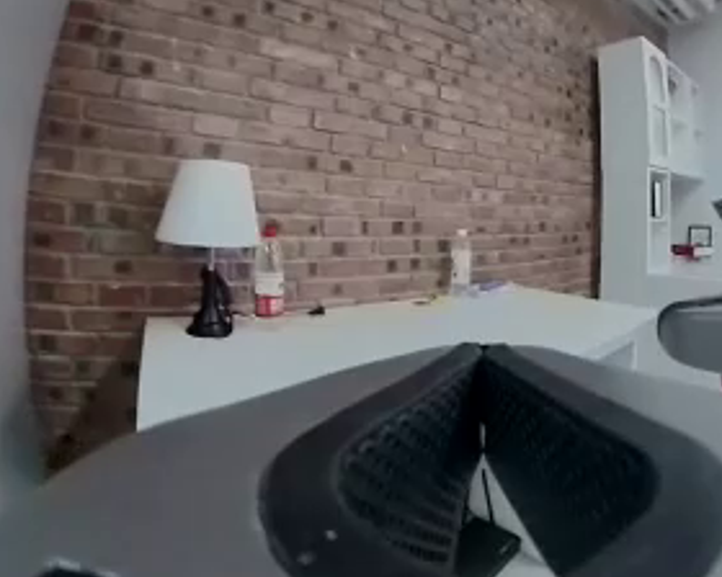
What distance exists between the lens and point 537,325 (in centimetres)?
92.2

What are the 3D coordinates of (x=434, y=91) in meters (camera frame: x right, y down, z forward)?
(0.221, -0.636, 1.146)

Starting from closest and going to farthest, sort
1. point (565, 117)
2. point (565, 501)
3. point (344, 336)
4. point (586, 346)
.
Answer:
point (565, 501)
point (586, 346)
point (344, 336)
point (565, 117)

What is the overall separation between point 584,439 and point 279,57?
1094mm

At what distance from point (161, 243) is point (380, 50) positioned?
0.805 meters

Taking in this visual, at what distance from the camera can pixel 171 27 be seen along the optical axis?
2.627ft

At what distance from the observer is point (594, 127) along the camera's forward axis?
157.8 cm

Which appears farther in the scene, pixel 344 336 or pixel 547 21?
pixel 547 21

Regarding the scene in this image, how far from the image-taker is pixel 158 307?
3.106 ft

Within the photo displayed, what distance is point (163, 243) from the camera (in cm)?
92.0

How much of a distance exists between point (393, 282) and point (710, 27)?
293.1 centimetres

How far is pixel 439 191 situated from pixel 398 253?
0.819 ft

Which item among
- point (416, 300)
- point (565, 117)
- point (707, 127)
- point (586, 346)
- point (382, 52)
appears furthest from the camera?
point (707, 127)

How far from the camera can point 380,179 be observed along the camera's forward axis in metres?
1.129

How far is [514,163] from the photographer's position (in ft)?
4.474

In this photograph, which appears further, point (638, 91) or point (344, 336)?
point (638, 91)

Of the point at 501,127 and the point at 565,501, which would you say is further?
the point at 501,127

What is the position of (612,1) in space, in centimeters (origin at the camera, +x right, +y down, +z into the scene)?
(143.1, -163.7, 153.4)

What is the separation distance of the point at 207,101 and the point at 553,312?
1.058 metres

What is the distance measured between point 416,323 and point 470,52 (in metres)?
0.966

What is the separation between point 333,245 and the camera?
3.641ft

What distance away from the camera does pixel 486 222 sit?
4.419 ft

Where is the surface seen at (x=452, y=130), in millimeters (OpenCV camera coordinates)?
(294, -523, 1207)
